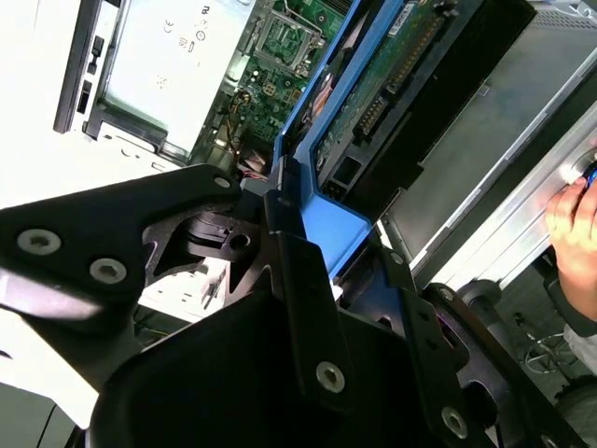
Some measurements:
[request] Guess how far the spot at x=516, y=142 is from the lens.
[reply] 30.1 centimeters
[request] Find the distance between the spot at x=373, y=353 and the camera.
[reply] 8.4 centimeters
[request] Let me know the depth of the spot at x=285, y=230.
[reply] 10.4 centimeters
